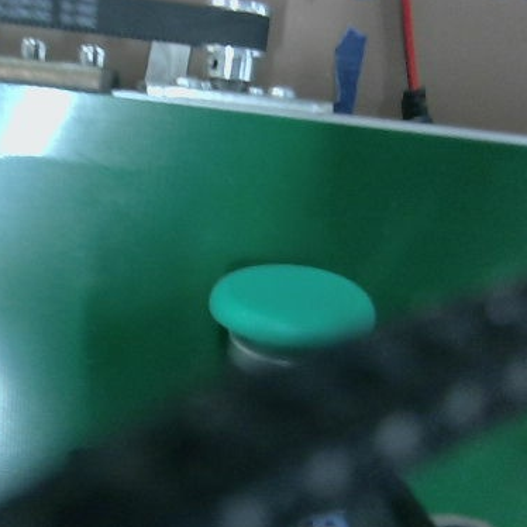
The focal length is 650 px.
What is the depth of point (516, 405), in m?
0.161
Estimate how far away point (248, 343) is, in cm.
16.6
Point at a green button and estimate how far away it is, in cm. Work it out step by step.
Location: (276, 305)
Edges: (210, 306), (372, 306)
Size in the image = 372 - 210 = 162 px
True size: about 4.1 cm
Depth = focal length * true size / size in the image = 650 * 4.1 / 162 = 16.5 cm
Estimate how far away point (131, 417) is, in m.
0.182
